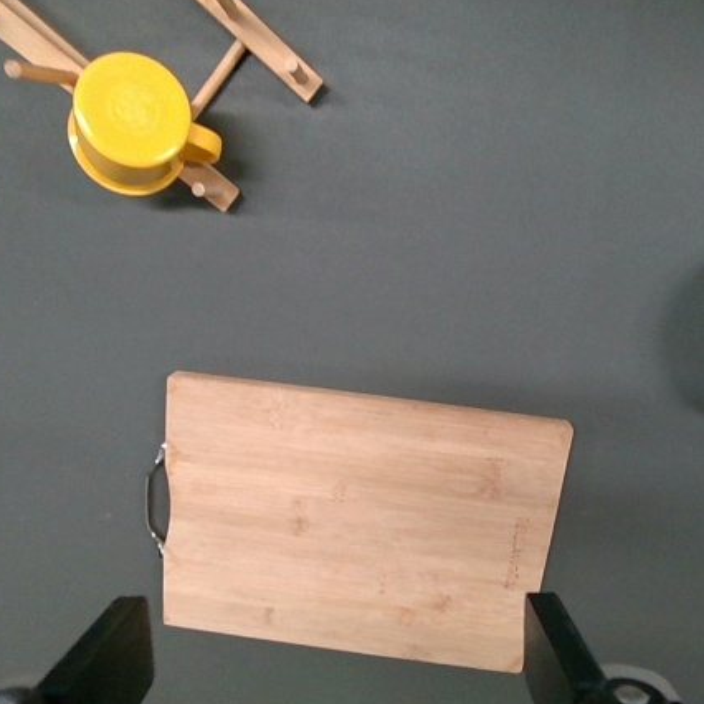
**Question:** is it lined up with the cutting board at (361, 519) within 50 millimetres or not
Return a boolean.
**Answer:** False

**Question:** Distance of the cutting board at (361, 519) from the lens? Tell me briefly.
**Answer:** Somewhere near 545 millimetres.

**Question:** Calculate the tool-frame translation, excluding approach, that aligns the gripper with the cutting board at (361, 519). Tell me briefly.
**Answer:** It's 6 millimetres left and 78 millimetres down.

